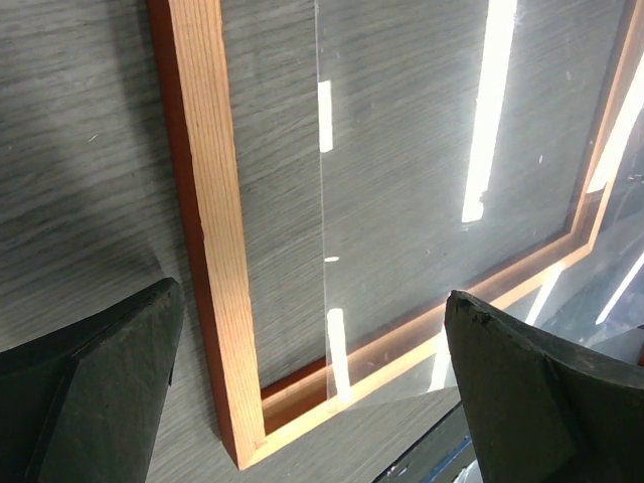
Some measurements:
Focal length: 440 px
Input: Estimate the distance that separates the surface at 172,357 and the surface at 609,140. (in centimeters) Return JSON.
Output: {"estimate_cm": 36.9}
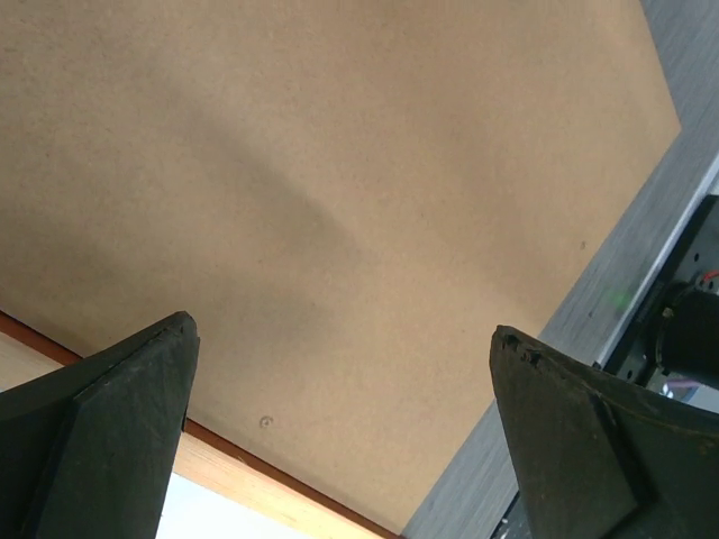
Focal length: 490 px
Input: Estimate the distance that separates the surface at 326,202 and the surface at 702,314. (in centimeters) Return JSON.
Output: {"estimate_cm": 28.2}
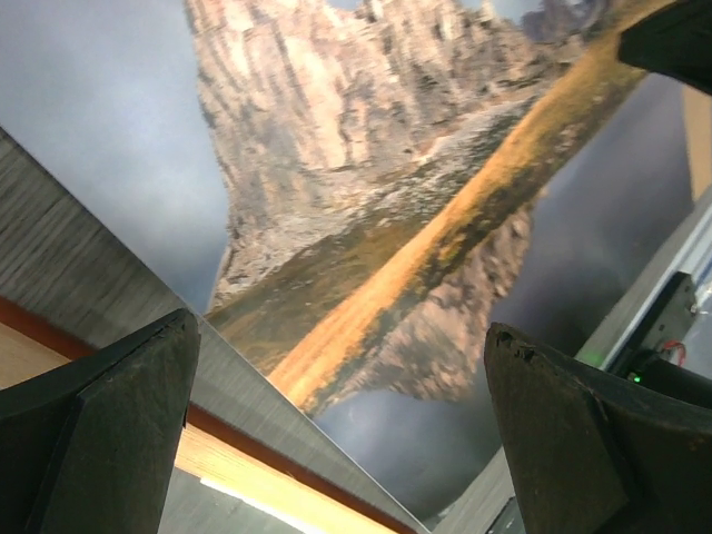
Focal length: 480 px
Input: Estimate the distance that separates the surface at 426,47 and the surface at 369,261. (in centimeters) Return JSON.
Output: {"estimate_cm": 8.6}
